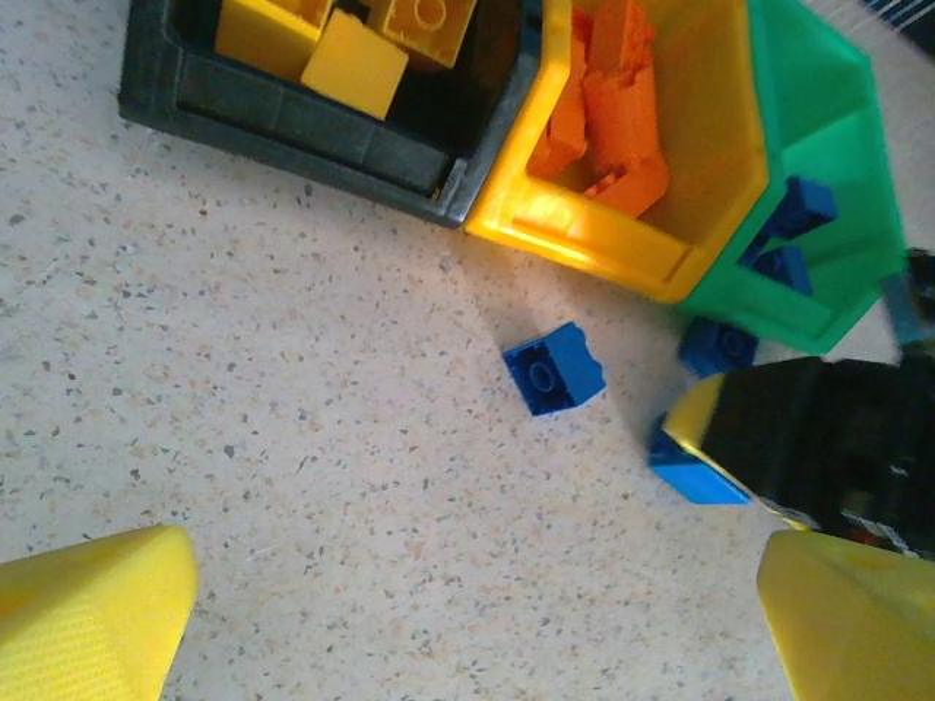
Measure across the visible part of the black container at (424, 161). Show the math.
Actual size ≈ 12.7 cm
Opposite edges: (121, 113), (516, 113)
Size in the image = 516 − 121 = 395 px
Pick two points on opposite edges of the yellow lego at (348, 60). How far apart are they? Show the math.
Actual size ≈ 3.1 cm
Opposite edges: (318, 45), (397, 85)
Size in the image = √((397 − 318)² + (85 − 45)²) = 89 px
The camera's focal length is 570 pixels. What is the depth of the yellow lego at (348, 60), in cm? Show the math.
Distance = focal length × actual size ÷ size in the image = 570 × 3.1 ÷ 89 = 19.9 cm
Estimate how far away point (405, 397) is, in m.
0.225
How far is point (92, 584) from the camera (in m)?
0.070
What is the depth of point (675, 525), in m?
0.280
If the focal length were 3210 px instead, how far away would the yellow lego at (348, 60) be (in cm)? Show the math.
Distance = focal length × actual size ÷ size in the image = 3210 × 3.1 ÷ 89 = 111.8 cm
